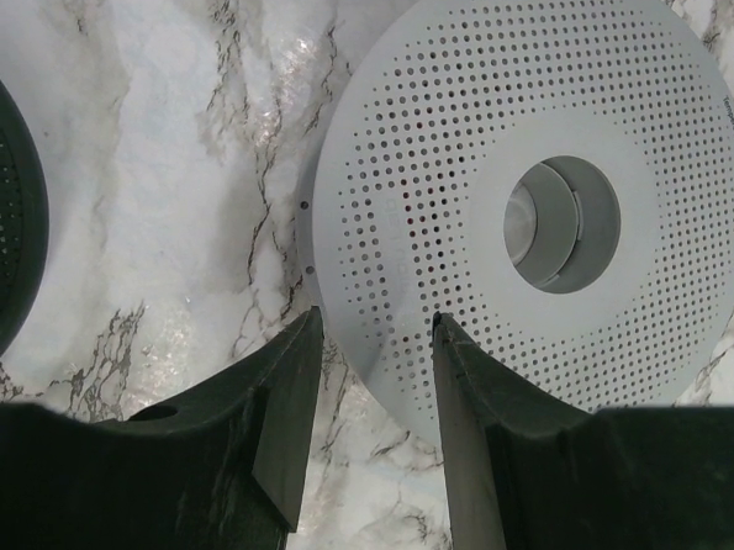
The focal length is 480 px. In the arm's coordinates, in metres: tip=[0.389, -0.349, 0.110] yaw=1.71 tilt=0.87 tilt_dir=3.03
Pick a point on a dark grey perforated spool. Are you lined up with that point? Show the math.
Dark grey perforated spool: at (22, 192)
Spot straight below the gripper: (363, 315)
Offset right in the image ≈ -0.124 m
Offset up in the image ≈ 0.046 m
Image right, in the arm's axes = (cos(yaw), sin(yaw)) = (cos(1.71), sin(1.71)) = (-0.139, 0.990)
Image up, in the arm's axes = (-sin(yaw), cos(yaw)) = (-0.990, -0.139)
Move = offset right * image right + offset up * image up = -0.124 * (-0.139, 0.990) + 0.046 * (-0.990, -0.139) = (-0.028, -0.129) m
Target = tip + move = (0.389, -0.349) + (-0.028, -0.129) = (0.361, -0.478) m
Distance to move = sqrt((-0.028)^2 + (-0.129)^2) = 0.132 m
Lined up (within 0.02 m)? 0.132 >= 0.02, so no
